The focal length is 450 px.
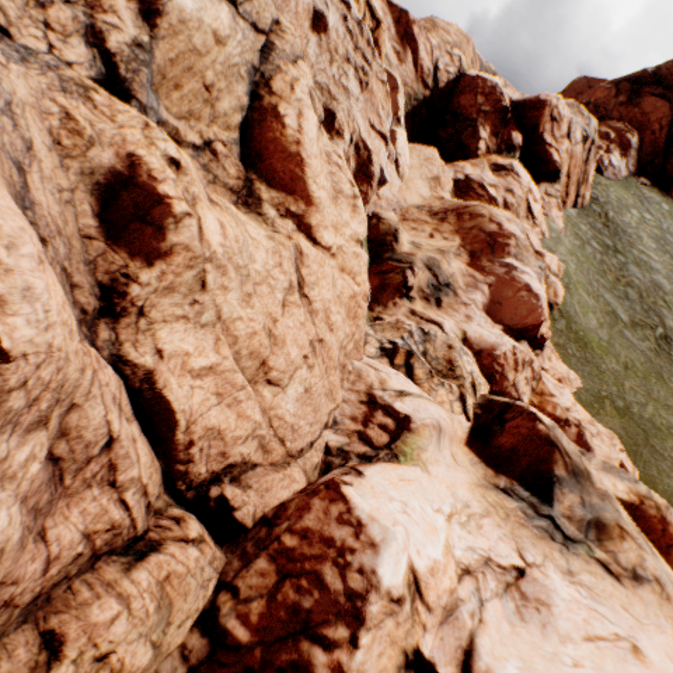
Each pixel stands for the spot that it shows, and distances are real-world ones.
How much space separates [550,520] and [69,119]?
10477mm

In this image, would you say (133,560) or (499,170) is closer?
(133,560)

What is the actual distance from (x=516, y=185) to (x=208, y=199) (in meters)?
20.4

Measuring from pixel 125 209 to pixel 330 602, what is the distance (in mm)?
5458

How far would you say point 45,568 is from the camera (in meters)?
4.55

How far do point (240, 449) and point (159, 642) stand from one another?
2.57 meters

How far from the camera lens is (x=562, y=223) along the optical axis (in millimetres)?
27214

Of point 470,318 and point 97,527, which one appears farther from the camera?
point 470,318

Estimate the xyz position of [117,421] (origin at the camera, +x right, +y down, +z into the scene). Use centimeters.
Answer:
(-241, 96, 516)

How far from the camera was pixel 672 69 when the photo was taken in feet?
139

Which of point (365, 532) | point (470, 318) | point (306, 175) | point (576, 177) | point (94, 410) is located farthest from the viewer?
point (576, 177)

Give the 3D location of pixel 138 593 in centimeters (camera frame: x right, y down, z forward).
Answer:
(-228, 300, 519)

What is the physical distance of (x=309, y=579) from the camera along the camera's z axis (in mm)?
5706

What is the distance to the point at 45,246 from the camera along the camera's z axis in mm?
4904

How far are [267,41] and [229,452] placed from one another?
7.42 m

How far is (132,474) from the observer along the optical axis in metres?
5.43

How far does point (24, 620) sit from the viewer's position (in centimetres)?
459

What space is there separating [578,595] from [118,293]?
8571mm

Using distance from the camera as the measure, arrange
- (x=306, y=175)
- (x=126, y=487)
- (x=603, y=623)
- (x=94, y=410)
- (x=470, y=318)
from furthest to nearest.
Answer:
1. (x=470, y=318)
2. (x=306, y=175)
3. (x=603, y=623)
4. (x=126, y=487)
5. (x=94, y=410)

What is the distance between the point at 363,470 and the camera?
799cm

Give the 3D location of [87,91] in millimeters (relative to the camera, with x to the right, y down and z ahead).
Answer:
(-2883, -2836, 5843)

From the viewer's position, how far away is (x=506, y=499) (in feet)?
30.8
